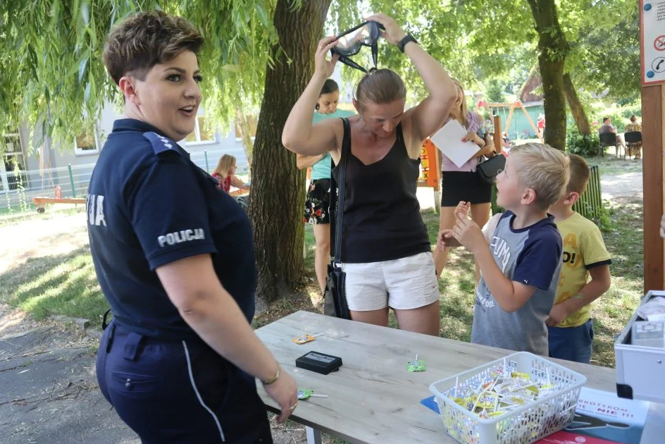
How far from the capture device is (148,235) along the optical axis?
123cm

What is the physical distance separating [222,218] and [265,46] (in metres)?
4.05

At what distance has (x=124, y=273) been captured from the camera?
134 cm

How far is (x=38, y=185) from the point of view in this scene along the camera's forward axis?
16.9 metres

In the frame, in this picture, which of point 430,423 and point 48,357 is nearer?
point 430,423

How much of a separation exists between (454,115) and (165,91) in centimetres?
347

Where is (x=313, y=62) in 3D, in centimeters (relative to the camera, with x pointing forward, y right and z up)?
(524, -17, 149)

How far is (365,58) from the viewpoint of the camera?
339 inches

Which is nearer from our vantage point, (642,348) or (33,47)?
(642,348)

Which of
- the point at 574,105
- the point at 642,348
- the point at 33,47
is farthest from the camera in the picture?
the point at 574,105

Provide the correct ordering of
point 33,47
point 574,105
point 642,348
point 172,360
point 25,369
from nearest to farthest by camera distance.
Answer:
point 642,348
point 172,360
point 33,47
point 25,369
point 574,105

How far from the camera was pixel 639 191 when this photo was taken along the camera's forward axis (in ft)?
36.1

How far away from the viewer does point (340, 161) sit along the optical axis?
2.51 meters

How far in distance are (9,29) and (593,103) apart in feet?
114

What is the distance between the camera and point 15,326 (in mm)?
5854

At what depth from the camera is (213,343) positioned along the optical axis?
4.26 ft

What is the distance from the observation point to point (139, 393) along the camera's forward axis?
1354 millimetres

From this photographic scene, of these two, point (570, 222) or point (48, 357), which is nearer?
point (570, 222)

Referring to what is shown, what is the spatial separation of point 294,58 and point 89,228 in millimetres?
3995

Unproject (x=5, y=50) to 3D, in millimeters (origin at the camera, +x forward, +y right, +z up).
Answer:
(3834, -2230, 1169)

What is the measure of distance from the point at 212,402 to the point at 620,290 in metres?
4.76

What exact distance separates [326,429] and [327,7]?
14.6 feet

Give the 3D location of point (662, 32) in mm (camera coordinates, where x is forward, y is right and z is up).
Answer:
(2741, 1612, 924)
